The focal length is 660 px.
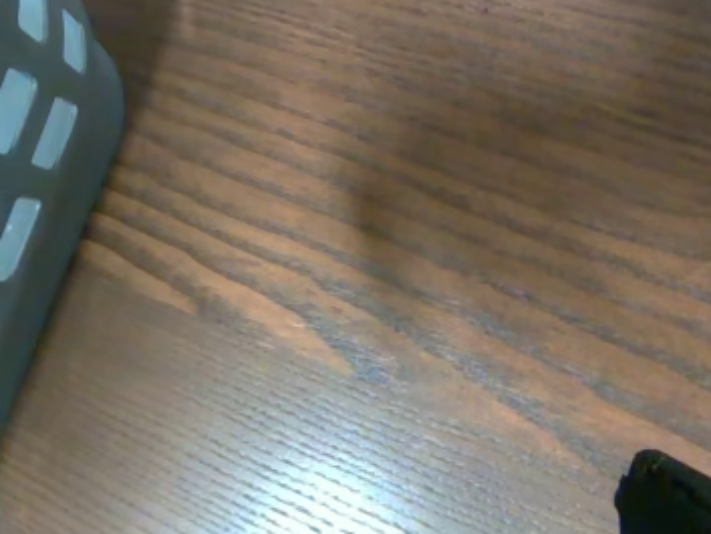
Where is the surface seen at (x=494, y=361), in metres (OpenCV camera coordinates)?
(0.043, 0.029, 0.209)

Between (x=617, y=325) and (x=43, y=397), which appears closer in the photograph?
(x=617, y=325)

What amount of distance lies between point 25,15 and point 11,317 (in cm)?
9.3

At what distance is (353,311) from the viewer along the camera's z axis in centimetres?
21.6

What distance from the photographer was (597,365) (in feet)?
0.671

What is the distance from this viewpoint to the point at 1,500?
0.752 feet

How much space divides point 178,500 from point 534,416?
121 millimetres

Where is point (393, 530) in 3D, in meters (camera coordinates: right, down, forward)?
(0.012, 0.083, 0.209)

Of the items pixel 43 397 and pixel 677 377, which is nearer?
pixel 677 377

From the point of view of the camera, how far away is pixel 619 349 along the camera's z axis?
0.669 feet

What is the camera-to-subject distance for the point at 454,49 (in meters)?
0.217

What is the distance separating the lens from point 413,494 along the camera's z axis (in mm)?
209

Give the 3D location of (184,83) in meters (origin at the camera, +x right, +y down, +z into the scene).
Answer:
(-0.062, -0.066, 0.231)

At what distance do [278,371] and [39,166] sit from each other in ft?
0.324

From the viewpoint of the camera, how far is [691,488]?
8.2 centimetres

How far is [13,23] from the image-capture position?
0.481ft

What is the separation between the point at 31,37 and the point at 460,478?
0.573 feet

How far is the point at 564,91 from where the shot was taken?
0.211 meters

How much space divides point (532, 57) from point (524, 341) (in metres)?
0.090

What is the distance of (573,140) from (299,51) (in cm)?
9.5
